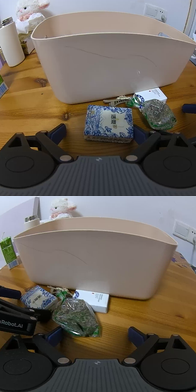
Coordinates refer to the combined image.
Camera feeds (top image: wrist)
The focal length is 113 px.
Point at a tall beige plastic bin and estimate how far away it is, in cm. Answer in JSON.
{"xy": [106, 63], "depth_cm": 12.2}
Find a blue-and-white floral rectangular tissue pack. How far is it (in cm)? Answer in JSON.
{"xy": [108, 123], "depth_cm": 13.8}
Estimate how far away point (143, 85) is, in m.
0.179
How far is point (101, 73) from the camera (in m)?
0.135
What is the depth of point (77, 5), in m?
0.390
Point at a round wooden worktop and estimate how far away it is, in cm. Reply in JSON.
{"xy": [23, 108], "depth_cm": 17.4}
